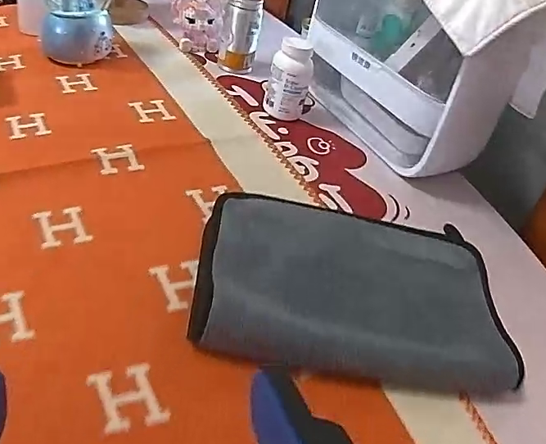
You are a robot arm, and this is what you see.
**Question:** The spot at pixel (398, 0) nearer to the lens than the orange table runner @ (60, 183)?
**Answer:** no

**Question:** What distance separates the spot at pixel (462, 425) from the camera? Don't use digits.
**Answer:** thirty-eight centimetres

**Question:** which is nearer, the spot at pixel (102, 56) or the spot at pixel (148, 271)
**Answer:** the spot at pixel (148, 271)

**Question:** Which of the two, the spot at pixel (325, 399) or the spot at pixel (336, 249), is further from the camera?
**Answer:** the spot at pixel (336, 249)

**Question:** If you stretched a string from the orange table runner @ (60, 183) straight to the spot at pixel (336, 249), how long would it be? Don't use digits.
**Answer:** twenty-seven centimetres

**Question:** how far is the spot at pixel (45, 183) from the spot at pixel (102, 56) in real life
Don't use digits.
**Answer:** twenty-eight centimetres

